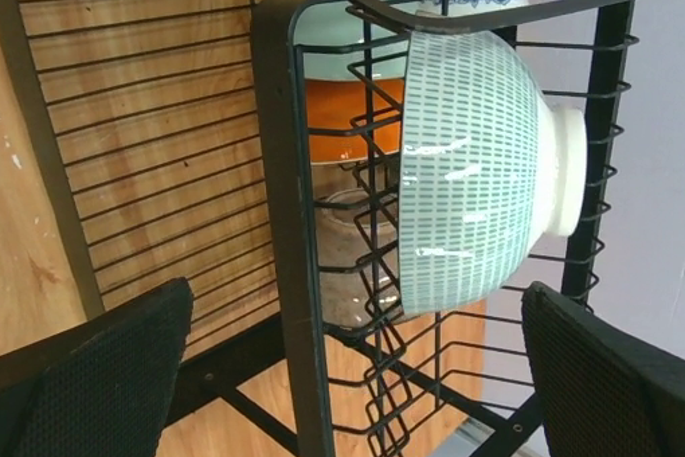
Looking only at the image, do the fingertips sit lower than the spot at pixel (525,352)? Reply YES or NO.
NO.

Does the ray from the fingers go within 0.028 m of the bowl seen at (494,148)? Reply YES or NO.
NO

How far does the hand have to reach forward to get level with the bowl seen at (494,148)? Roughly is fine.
Around 6 cm forward.

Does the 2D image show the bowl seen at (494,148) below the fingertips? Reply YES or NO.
NO.

